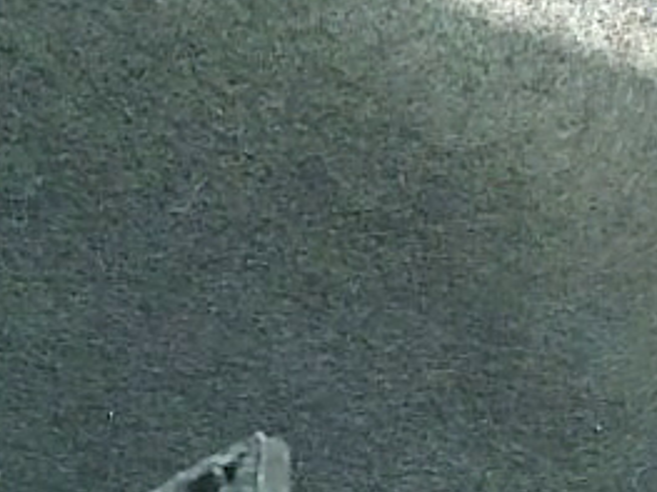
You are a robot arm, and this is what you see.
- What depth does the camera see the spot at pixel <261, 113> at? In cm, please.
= 26.2
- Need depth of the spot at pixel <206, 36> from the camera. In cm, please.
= 26.2
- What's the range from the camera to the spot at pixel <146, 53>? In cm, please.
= 26.2
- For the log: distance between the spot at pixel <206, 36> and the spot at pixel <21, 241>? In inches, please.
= 2.5
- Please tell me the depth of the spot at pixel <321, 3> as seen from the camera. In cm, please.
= 26.4
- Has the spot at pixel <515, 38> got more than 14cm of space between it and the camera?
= Yes.
